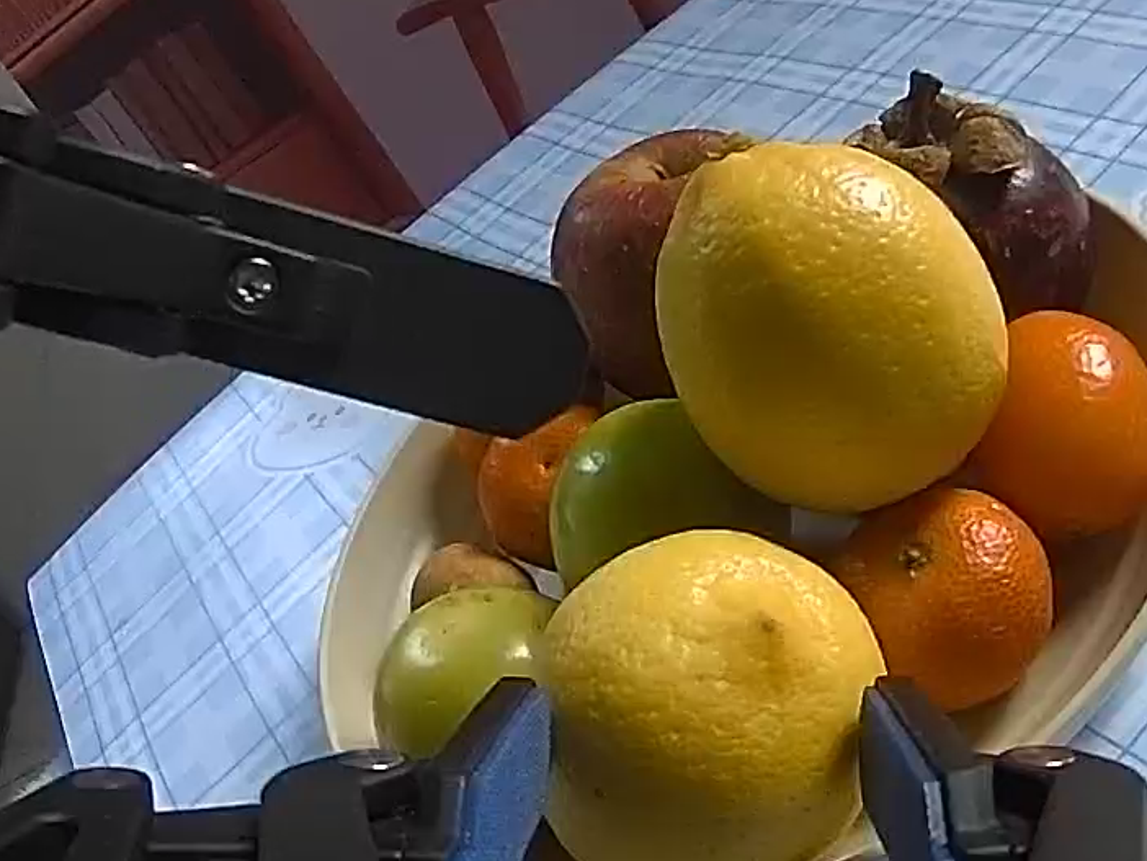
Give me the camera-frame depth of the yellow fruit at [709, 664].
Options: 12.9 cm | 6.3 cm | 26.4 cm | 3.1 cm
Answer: 12.9 cm
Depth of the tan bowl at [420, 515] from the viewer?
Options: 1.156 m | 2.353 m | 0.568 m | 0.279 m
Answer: 0.279 m
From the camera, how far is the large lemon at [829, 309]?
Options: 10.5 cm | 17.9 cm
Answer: 17.9 cm
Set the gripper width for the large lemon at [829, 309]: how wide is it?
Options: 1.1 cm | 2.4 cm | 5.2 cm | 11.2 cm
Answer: 5.2 cm
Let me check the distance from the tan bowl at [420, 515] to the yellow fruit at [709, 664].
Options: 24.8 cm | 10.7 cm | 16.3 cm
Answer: 16.3 cm
